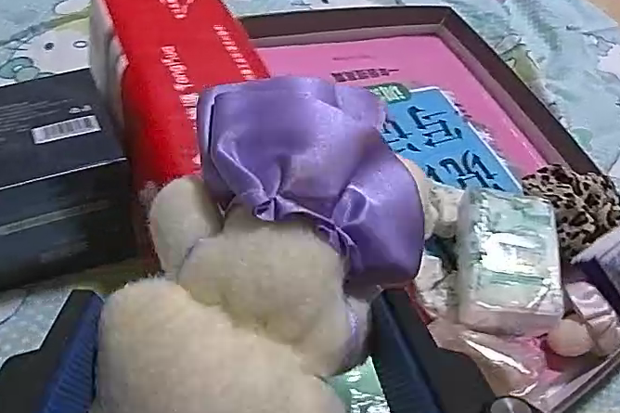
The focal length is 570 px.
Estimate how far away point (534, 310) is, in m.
0.245
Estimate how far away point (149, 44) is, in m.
0.272
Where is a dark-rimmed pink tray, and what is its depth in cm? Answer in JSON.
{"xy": [516, 91], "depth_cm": 41.7}
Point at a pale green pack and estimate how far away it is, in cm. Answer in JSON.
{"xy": [511, 258], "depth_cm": 26.2}
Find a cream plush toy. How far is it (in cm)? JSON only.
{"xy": [238, 360], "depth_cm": 9.9}
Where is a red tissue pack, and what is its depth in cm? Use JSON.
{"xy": [177, 63], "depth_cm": 26.4}
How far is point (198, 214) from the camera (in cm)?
12.1
